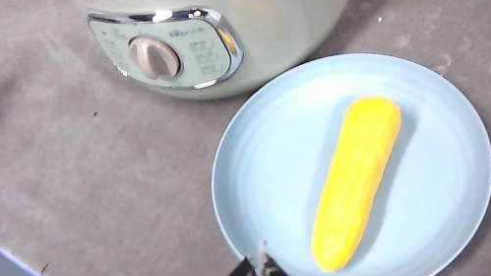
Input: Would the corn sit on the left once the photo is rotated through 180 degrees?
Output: Yes
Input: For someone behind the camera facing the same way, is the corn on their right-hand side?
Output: Yes
